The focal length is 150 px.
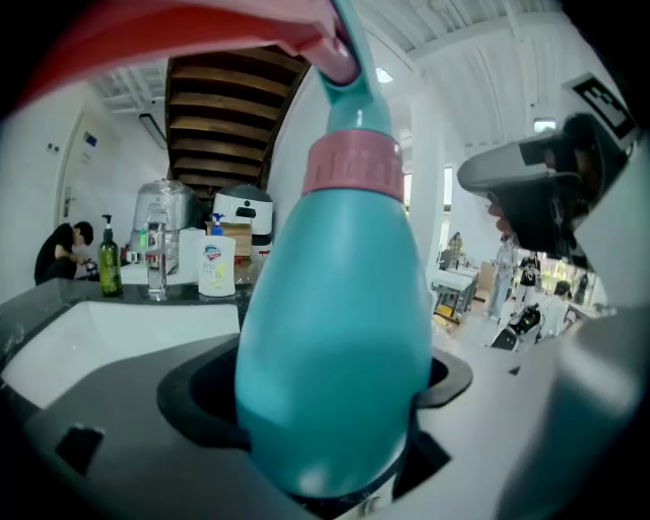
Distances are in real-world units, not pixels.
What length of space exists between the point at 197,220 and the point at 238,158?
1.005 metres

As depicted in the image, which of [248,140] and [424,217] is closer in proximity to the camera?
[424,217]

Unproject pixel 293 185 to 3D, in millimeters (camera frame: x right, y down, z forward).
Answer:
(-267, -610, 1174)

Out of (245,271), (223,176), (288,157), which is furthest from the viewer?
(223,176)

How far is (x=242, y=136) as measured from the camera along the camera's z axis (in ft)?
4.330

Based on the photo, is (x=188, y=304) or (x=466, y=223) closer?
(x=188, y=304)

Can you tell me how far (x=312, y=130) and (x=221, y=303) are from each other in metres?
1.216

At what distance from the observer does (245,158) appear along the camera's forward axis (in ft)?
5.434

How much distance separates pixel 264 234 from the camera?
128.2 centimetres

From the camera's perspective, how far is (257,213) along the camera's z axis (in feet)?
3.922

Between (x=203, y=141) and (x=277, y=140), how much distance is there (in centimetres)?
105.8

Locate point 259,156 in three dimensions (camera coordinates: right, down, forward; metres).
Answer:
(-0.835, -1.299, 1.640)

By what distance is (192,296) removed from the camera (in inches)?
11.78

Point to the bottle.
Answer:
[335,344]

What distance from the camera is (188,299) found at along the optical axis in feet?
0.925

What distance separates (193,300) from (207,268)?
0.082m

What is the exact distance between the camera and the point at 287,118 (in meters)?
1.527

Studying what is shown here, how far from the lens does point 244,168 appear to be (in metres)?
1.757
